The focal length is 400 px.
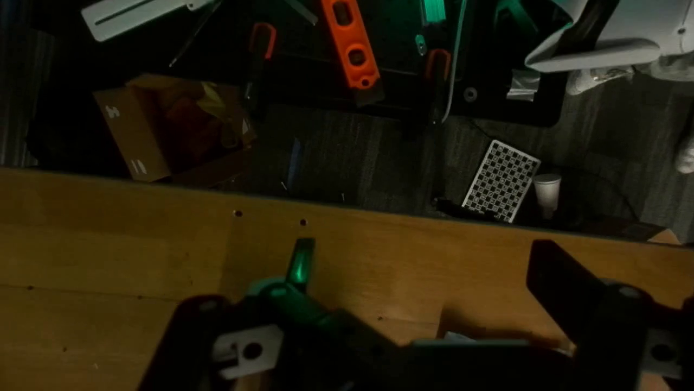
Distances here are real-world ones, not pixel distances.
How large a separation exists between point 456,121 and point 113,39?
1186mm

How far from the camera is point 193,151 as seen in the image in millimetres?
1302

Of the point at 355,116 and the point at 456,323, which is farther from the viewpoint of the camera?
the point at 355,116

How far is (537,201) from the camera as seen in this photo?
1.528m

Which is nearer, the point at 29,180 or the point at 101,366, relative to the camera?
the point at 29,180

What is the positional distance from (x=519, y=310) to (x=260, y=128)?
108.4 centimetres

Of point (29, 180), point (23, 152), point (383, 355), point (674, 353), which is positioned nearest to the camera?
point (383, 355)

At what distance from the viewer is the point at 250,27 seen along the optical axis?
501mm

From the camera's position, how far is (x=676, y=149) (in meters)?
1.576

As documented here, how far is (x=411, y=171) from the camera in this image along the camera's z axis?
1.466 m

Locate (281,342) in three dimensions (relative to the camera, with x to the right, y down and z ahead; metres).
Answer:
(-0.019, 0.040, 0.111)

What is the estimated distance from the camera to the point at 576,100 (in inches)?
60.03

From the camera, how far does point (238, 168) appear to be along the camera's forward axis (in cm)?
122.6

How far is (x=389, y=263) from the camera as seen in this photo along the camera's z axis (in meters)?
0.517

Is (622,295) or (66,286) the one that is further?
(66,286)

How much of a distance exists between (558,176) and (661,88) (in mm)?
568

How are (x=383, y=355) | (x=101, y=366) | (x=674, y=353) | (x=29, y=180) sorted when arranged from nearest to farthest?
(x=383, y=355)
(x=674, y=353)
(x=29, y=180)
(x=101, y=366)

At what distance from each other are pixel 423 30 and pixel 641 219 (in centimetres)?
157.2

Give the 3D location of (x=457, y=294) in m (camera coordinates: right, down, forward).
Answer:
(0.145, 0.128, 0.531)

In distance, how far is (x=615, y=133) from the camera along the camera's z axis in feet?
5.089

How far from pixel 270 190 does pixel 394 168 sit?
458 millimetres

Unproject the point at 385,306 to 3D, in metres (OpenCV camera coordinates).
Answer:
(0.048, 0.143, 0.525)

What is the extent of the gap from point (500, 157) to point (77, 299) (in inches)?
54.33
